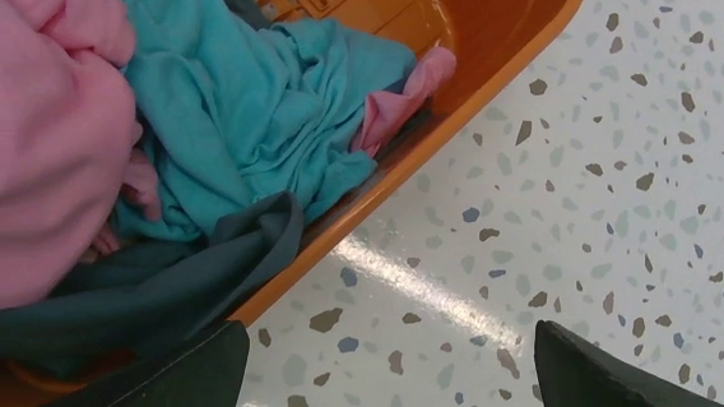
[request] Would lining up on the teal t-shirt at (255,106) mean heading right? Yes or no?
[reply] No.
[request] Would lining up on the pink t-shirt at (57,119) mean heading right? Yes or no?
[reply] No.
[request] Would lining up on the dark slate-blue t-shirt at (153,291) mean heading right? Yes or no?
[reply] No.
